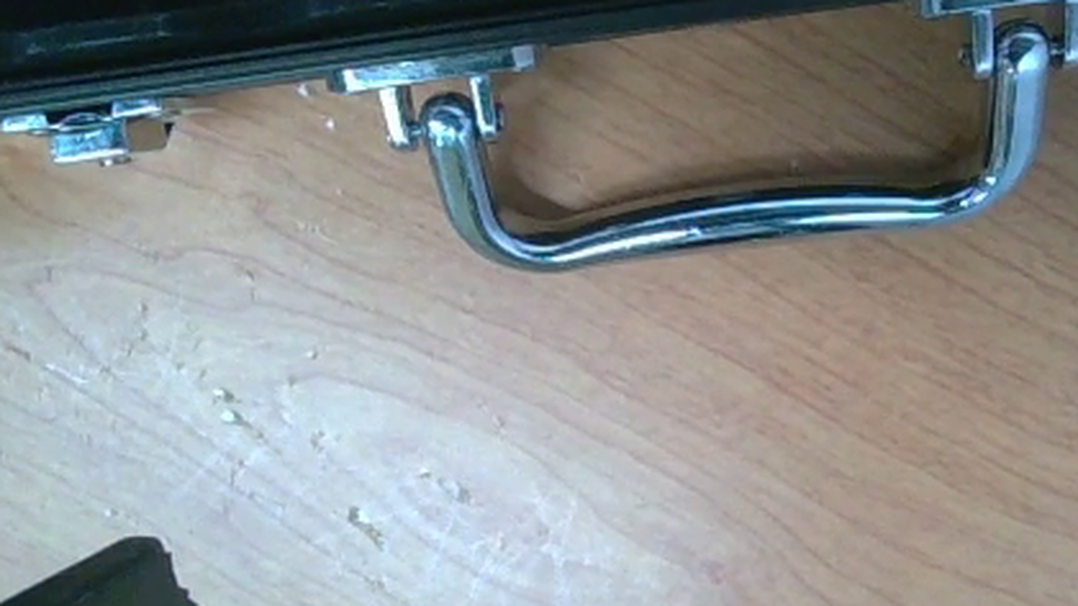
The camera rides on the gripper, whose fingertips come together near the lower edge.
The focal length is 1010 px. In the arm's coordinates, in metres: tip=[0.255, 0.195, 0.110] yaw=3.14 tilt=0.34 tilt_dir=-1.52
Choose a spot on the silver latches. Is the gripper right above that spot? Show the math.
Silver latches: pixel (91, 132)
Spot straight below the gripper: (680, 358)
Error right in the image ≈ -0.098 m
Error up in the image ≈ 0.043 m
Image right, in the arm's axes = (cos(yaw), sin(yaw)) = (cos(3.14), sin(3.14)) = (-1.000, 0.002)
Image up, in the arm's axes = (-sin(yaw), cos(yaw)) = (-0.002, -1.000)
Move = error right × image right + error up × image up = -0.098 × (-1.000, 0.002) + 0.043 × (-0.002, -1.000) = (0.098, -0.043) m
Target = tip + move = (0.255, 0.195) + (0.098, -0.043) = (0.353, 0.152) m
Length of the move = √(0.098² + (-0.043)²) = 0.107 m
Lined up (within 0.02 m)? 0.107 ≥ 0.02, so no
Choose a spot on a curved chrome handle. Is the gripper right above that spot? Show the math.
Curved chrome handle: pixel (737, 219)
Spot straight below the gripper: (680, 358)
Error right in the image ≈ 0.010 m
Error up in the image ≈ 0.028 m
Image right, in the arm's axes = (cos(yaw), sin(yaw)) = (cos(3.14), sin(3.14)) = (-1.000, 0.002)
Image up, in the arm's axes = (-sin(yaw), cos(yaw)) = (-0.002, -1.000)
Move = error right × image right + error up × image up = 0.010 × (-1.000, 0.002) + 0.028 × (-0.002, -1.000) = (-0.010, -0.028) m
Target = tip + move = (0.255, 0.195) + (-0.010, -0.028) = (0.245, 0.167) m
Length of the move = √((-0.010)² + (-0.028)²) = 0.030 m
Lined up (within 0.02 m)? 0.030 ≥ 0.02, so no
